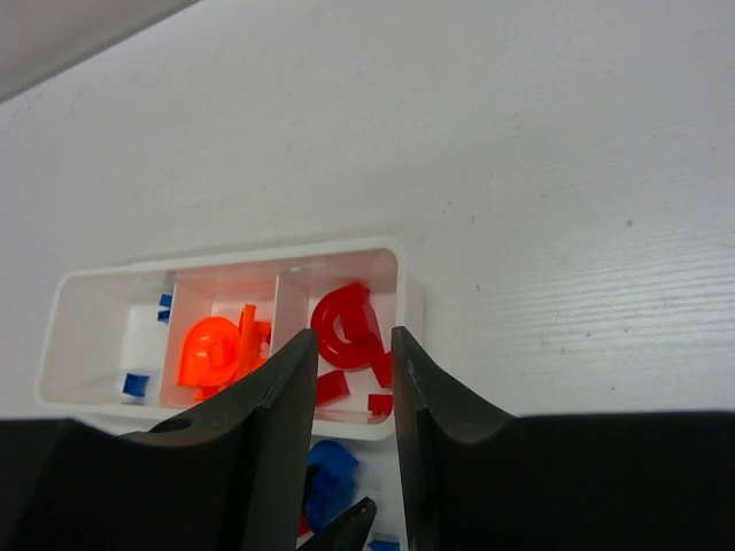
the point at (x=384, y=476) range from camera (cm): 26.3
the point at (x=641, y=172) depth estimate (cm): 24.6
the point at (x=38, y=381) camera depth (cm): 32.1
